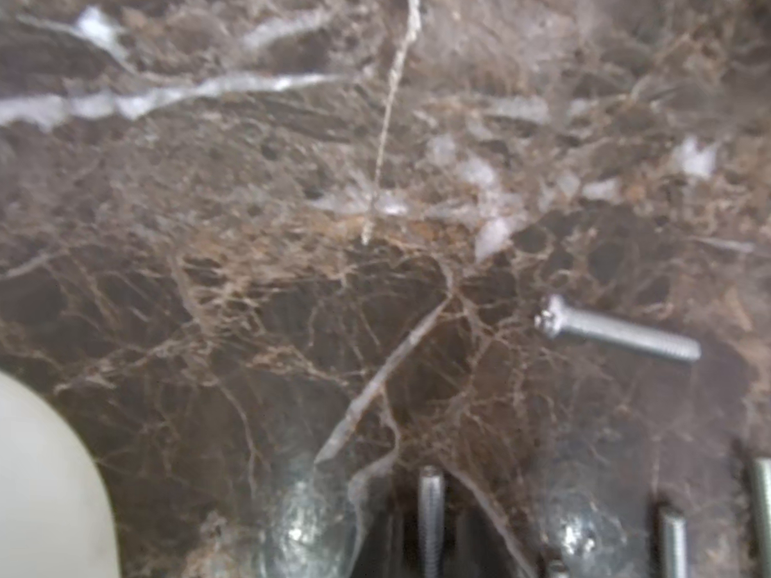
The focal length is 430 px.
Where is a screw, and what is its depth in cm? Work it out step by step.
Pixel: (561, 319)
Edge pixels: (540, 312), (691, 361)
Size in the image = √((691 − 540)² + (361 − 312)²) = 159 px
Actual size ≈ 3.4 cm
Distance from the camera = focal length × actual size / size in the image = 430 × 3.4 / 159 = 9.2 cm
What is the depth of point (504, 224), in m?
0.091
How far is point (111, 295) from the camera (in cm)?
9.4
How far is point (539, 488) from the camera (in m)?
0.097
